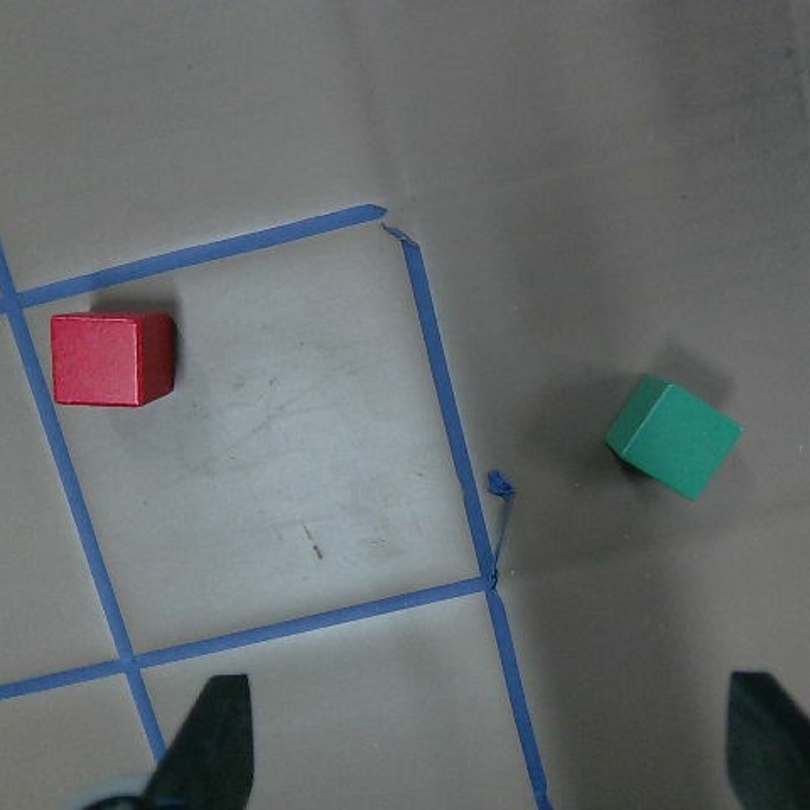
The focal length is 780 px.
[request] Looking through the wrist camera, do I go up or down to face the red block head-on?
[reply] That's a move up.
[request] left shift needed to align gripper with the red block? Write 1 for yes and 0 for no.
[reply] 1
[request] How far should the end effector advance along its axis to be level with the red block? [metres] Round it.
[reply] 0.27 metres ahead.
